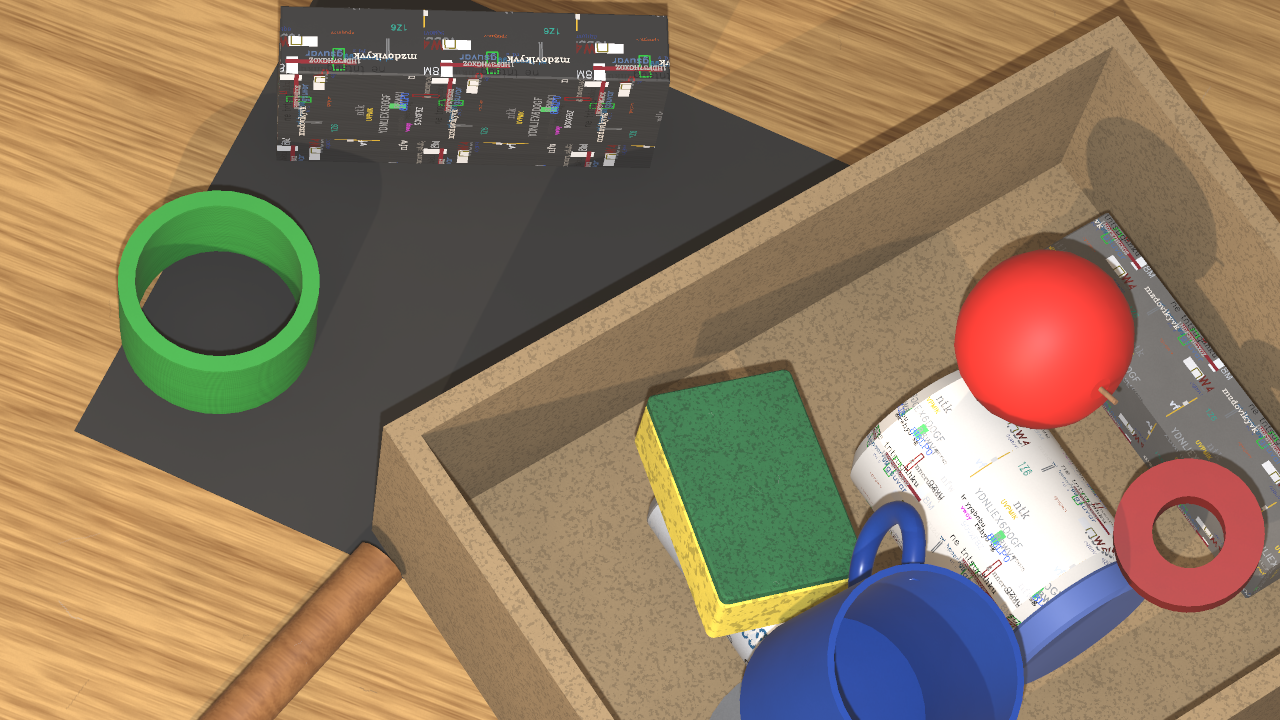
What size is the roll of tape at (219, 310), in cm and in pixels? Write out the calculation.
Actual size ≈ 10.2 cm
Endpoints: (219, 191), (219, 413)
Apparent size = 413 - 191 = 222 px
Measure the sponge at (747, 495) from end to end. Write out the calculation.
Actual size ≈ 11.0 cm
Endpoints: (706, 385), (793, 617)
Apparent size = √((793 - 706)² + (617 - 385)²) = 248 px
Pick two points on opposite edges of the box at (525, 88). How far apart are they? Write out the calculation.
Actual size ≈ 17.9 cm
Endpoints: (278, 83), (667, 92)
Apparent size = √((667 - 278)² + (92 - 83)²) = 389 px
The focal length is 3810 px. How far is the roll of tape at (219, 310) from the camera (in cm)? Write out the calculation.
Depth = focal length × actual size / apparent size = 3810 × 10.2 / 222 = 175.1 cm
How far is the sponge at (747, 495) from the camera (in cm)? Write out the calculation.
Depth = focal length × actual size / apparent size = 3810 × 11.0 / 248 = 169.0 cm
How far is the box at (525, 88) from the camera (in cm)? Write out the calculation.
Depth = focal length × actual size / apparent size = 3810 × 17.9 / 389 = 175.3 cm
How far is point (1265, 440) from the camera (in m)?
1.763
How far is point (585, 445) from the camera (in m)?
1.768
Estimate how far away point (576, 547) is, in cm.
174.6
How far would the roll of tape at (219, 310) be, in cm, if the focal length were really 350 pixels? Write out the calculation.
Depth = focal length × actual size / apparent size = 350 × 10.2 / 222 = 16.1 cm
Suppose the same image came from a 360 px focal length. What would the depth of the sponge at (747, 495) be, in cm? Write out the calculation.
Depth = focal length × actual size / apparent size = 360 × 11.0 / 248 = 16.0 cm
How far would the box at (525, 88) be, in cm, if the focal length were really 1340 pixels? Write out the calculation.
Depth = focal length × actual size / apparent size = 1340 × 17.9 / 389 = 61.7 cm
